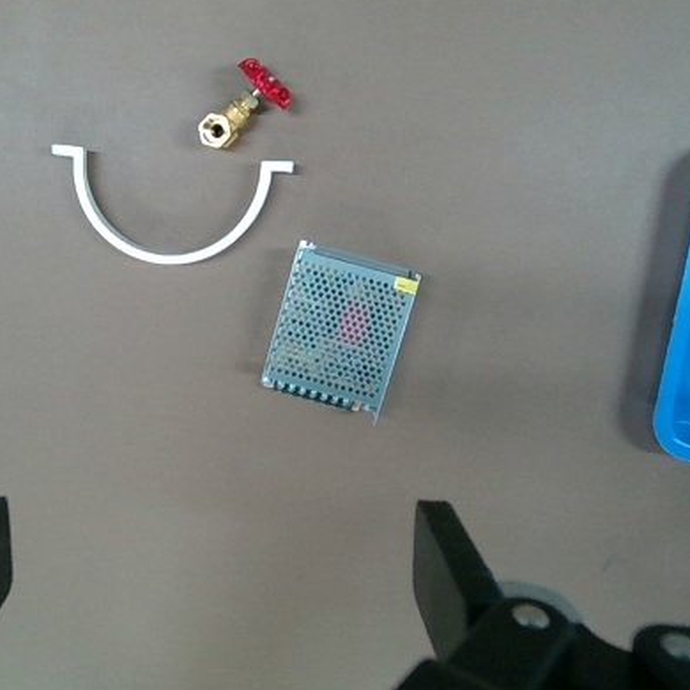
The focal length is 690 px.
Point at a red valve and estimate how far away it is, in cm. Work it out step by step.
Position in the image: (255, 71)
Endpoints: (243, 60), (288, 105)
Span in the image = sqrt((288 - 243)^2 + (105 - 60)^2) = 64 px
True span ≈ 4.9 cm
Depth = focal length * true span / span in the image = 690 * 4.9 / 64 = 52.8 cm
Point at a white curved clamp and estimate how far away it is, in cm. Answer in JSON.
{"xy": [66, 151], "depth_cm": 56.0}
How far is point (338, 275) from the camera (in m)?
0.55
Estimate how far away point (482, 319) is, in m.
0.59
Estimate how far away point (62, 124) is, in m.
0.58
